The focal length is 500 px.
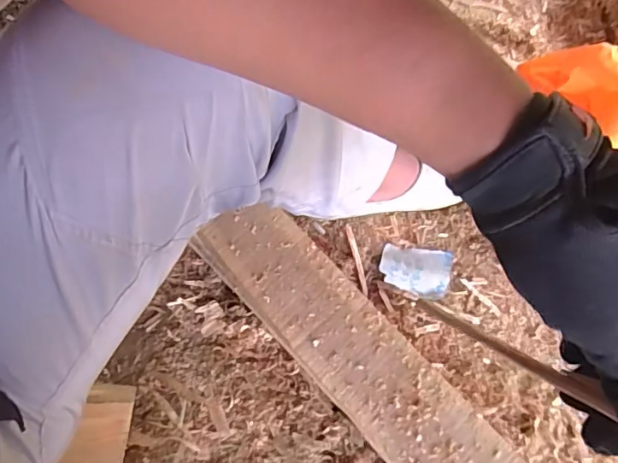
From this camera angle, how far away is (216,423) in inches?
25.15

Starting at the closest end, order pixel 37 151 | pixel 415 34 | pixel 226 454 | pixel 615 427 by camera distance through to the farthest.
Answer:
1. pixel 415 34
2. pixel 615 427
3. pixel 37 151
4. pixel 226 454

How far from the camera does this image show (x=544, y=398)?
715mm

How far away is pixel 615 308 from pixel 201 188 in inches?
9.00

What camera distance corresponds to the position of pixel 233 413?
642 mm

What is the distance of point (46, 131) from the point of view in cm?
26.5

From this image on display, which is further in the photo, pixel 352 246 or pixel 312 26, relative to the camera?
pixel 352 246

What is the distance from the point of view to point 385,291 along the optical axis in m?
0.738

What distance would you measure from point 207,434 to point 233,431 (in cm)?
3.4

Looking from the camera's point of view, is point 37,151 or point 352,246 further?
point 352,246

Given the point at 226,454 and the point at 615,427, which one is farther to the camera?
the point at 226,454

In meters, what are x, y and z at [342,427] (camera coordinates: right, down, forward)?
(0.042, 0.249, 0.641)

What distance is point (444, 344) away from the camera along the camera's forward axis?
720 mm

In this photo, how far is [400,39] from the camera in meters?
0.201

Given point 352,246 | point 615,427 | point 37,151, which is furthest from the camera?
point 352,246

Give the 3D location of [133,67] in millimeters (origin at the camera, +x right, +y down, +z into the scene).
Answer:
(-88, -82, 246)

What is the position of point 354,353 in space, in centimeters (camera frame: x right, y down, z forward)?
(5.6, 15.3, 63.7)

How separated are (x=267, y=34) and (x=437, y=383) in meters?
0.543

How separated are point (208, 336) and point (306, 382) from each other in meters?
0.143

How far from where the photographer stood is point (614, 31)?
2.792 feet

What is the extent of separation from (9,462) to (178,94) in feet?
1.011

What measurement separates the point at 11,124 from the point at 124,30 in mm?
92

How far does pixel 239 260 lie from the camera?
2.158 ft
